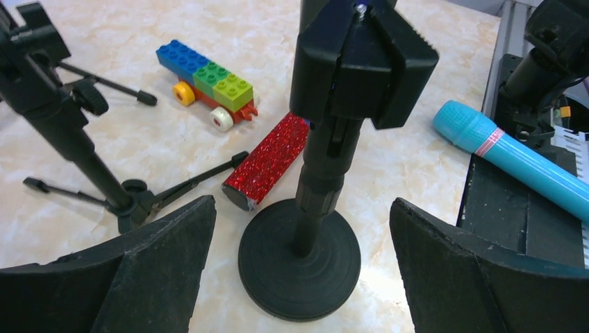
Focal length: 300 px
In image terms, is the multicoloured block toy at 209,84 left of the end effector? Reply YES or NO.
YES
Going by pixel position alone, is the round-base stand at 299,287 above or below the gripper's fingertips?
below
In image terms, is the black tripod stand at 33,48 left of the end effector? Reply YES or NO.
YES
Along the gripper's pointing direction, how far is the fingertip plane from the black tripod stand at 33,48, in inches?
1.8 in
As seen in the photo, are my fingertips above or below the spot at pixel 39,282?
above
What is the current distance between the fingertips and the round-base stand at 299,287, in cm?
12.8 cm
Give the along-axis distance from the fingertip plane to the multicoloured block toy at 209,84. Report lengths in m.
0.199 m
